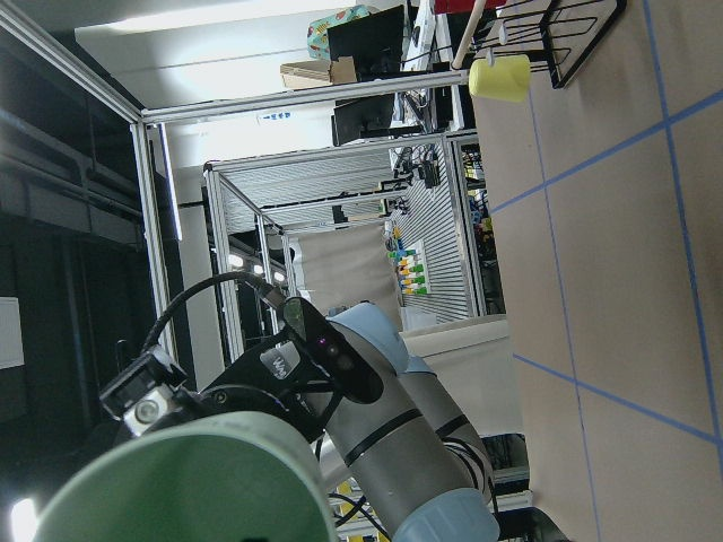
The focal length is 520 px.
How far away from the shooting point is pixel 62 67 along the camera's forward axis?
3.610 feet

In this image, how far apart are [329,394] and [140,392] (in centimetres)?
13.3

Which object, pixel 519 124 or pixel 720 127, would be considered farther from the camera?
pixel 519 124

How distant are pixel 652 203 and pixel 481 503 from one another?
20.11 inches

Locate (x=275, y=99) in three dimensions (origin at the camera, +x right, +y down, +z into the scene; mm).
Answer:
(-247, -484, 1489)

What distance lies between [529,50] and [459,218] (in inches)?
44.75

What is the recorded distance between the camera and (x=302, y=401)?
394mm

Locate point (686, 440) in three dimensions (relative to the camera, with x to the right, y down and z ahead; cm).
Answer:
(44.0, 23.3, 70.3)

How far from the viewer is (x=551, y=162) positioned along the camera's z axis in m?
1.00

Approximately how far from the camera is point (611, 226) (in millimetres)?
816

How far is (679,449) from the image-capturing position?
0.72 m

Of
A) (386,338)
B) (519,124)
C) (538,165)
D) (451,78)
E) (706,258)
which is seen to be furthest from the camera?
(451,78)

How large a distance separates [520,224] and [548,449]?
55.0 cm

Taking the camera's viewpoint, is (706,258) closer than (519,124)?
Yes

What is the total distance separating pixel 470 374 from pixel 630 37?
150.1cm

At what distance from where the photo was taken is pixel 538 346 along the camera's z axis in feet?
4.02

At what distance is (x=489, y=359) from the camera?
2002mm

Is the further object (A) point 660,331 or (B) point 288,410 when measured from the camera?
(A) point 660,331

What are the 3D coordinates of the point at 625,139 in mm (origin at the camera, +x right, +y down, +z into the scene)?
(376, -185, 742)

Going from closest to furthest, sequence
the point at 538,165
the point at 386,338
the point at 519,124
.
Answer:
the point at 386,338 → the point at 538,165 → the point at 519,124

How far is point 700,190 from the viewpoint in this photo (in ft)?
1.98

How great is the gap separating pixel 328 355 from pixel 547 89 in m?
0.80

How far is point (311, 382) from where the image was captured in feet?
1.27
